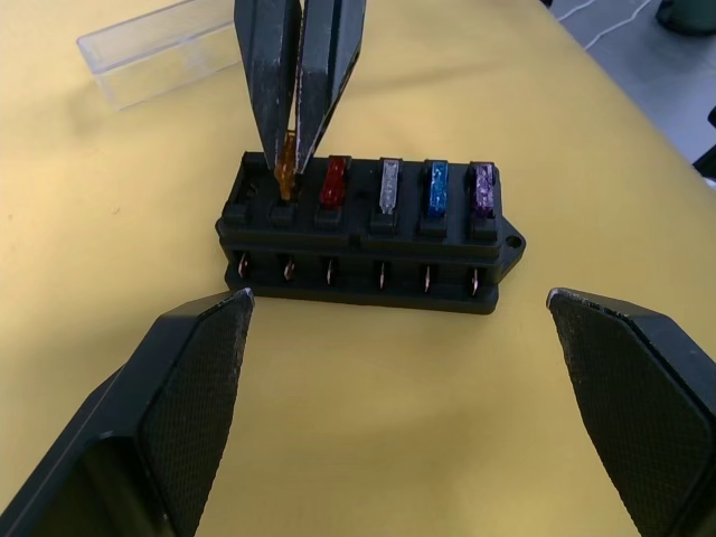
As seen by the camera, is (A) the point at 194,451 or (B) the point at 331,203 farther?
(B) the point at 331,203

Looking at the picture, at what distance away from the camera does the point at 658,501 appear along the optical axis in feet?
0.217

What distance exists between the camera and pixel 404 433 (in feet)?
0.435

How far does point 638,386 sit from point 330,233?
0.096m

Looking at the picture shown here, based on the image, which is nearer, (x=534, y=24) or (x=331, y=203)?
(x=331, y=203)

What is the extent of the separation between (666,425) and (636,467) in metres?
0.012

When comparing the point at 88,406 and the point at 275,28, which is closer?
the point at 88,406

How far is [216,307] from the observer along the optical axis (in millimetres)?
82

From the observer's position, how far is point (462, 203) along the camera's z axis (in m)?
0.147

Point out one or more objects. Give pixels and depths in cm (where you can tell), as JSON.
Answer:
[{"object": "purple fuse", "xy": [482, 186], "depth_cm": 14.4}, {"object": "blue fuse", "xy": [437, 186], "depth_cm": 14.4}, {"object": "clear cover", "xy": [168, 50]}, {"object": "fuse box", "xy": [365, 239], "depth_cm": 14.1}, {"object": "orange-brown fuse", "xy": [288, 177], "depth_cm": 14.0}, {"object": "red fuse", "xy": [335, 181], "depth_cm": 14.8}]

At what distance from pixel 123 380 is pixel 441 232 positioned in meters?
0.100

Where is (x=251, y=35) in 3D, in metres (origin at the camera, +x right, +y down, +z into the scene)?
(-0.029, -0.063, 0.119)

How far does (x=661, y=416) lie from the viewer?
0.065 m

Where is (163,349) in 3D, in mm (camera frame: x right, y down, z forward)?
(-29, 12, 67)

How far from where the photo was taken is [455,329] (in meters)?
0.157

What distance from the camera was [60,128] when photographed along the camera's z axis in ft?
0.733

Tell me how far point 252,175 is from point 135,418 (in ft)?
0.387

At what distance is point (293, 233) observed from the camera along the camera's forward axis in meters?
0.144
